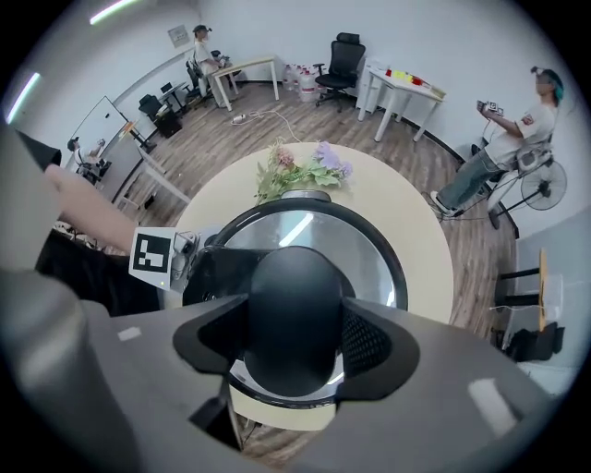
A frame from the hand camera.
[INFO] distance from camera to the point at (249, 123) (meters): 1.82
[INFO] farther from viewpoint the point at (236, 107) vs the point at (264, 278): point at (236, 107)
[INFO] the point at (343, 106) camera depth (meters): 1.82
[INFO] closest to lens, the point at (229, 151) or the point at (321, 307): point at (321, 307)
